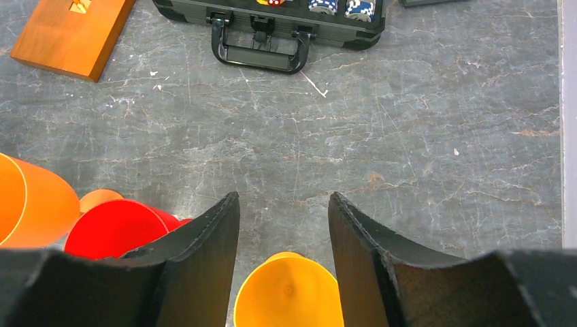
(1) Is the point at column 32, row 310 at a shallower depth than the point at column 56, row 75?
Solution: yep
(2) Is the point at column 180, row 128 at a shallower depth than the point at column 309, row 291?
Solution: nope
(3) how far the point at column 32, row 310 from the point at column 30, row 52
[m] Roughly is fine. Just the number.
Solution: 0.54
(4) Depth to the point at column 30, row 52, please. [m] Roughly is fine. Just the number.
Solution: 0.41
(5) Guess how far the point at column 39, row 128 is from the lens. [m] Roughly is fine. Just the number.
Solution: 0.41
(6) camera to the point at column 137, row 127 distance pls
[m] Roughly is fine. Just the number.
Solution: 0.41
(7) Not the pixel distance, the real one: how far is the point at column 56, row 75 from the point at column 180, row 128 (m)? Roughly is fine. Just the number.
Solution: 0.21
